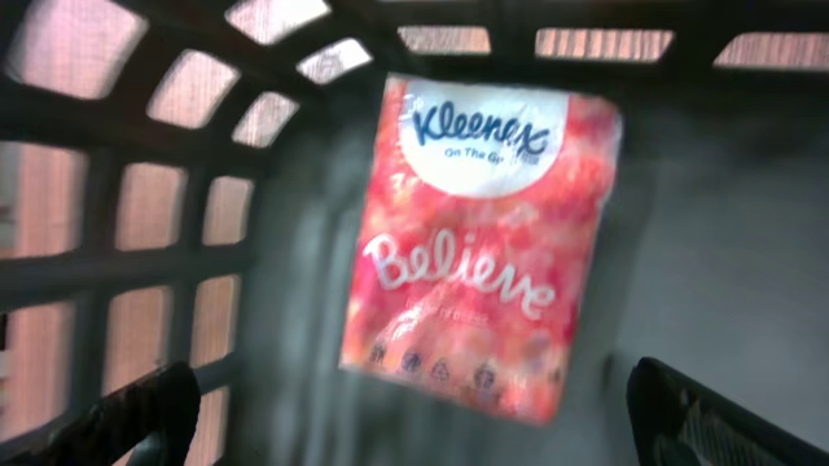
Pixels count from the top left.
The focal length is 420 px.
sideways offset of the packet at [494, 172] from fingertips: Right by 19 millimetres
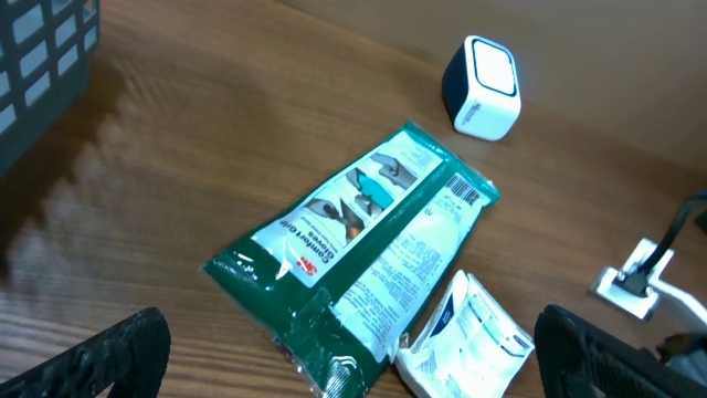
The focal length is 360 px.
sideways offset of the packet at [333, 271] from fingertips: Left by 15 millimetres
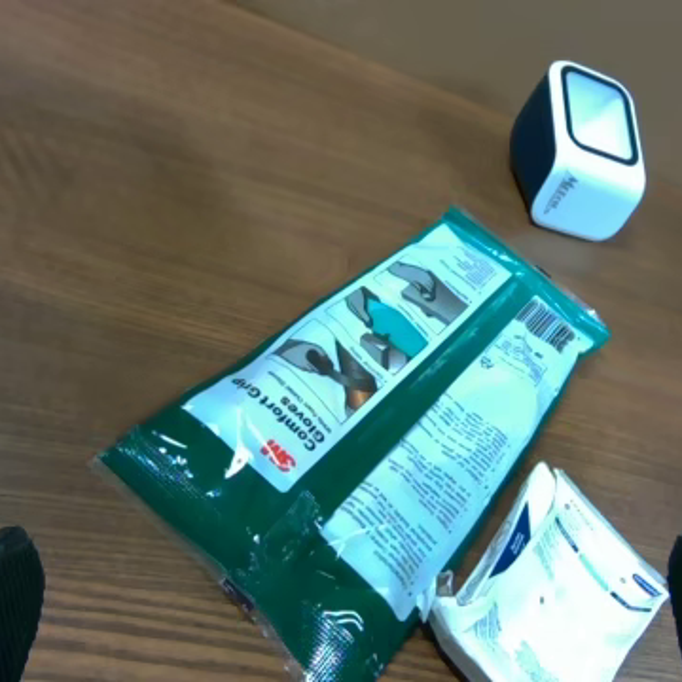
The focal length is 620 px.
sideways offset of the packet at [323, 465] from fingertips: Left by 15 millimetres
